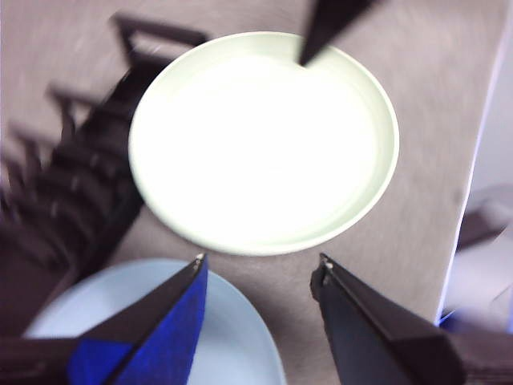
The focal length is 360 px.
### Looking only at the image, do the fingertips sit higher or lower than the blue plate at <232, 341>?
higher

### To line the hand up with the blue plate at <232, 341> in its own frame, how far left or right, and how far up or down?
2.2 centimetres to the left / 12.6 centimetres down

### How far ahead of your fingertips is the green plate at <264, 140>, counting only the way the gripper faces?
about 19.5 centimetres

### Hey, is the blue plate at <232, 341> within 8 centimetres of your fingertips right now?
no

